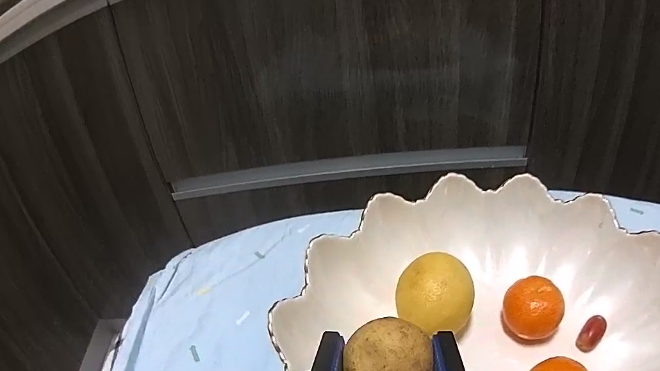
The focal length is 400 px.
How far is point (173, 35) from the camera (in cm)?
41.6
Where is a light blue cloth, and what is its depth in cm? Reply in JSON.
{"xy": [213, 320], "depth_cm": 29.6}
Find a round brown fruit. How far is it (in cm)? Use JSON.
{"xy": [387, 357], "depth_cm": 10.5}
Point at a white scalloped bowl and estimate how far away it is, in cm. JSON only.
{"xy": [635, 256], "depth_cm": 25.6}
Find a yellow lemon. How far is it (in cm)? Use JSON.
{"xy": [434, 291], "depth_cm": 24.3}
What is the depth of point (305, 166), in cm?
57.6
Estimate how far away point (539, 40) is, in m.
0.462
